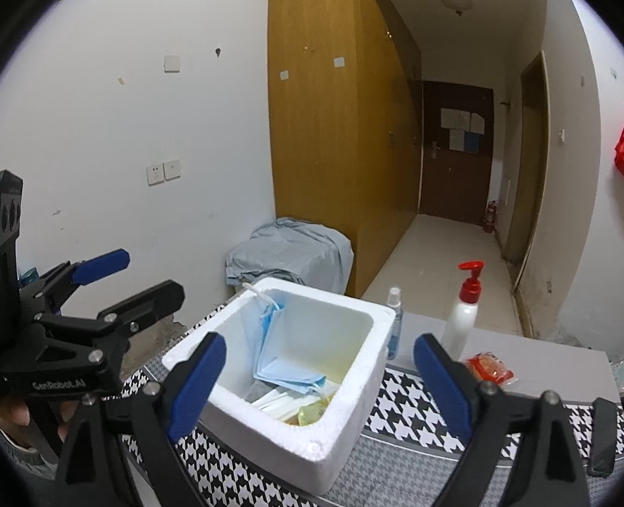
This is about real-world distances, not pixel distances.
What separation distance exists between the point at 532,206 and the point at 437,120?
1846 mm

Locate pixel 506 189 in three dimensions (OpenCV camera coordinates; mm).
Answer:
(2394, -833, 2387)

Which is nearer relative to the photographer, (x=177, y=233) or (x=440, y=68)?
(x=177, y=233)

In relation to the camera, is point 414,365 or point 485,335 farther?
point 485,335

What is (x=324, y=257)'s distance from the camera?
51.28 inches

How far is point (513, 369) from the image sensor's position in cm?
30.2

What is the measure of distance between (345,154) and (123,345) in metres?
1.37

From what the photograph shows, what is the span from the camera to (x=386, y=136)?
1647 millimetres

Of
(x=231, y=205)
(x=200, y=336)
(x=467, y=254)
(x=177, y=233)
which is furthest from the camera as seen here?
(x=467, y=254)

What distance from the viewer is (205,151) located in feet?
3.65

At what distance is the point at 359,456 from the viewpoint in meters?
0.23

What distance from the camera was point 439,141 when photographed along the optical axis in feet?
9.85

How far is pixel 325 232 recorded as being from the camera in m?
1.46

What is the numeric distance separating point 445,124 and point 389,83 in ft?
6.34

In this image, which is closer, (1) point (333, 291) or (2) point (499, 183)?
(1) point (333, 291)

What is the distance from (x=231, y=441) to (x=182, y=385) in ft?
0.69

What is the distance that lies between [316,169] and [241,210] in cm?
49.8

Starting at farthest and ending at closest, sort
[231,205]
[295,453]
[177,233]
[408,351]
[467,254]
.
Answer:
[467,254] > [231,205] > [177,233] > [408,351] > [295,453]

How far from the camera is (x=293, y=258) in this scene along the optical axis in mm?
1251

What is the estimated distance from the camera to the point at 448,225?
123.80 inches

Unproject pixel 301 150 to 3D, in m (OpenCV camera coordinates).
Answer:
(-0.066, -0.615, 1.420)

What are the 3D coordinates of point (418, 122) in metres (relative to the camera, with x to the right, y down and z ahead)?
(1.377, -1.737, 2.777)

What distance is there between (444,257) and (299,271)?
1.81 meters
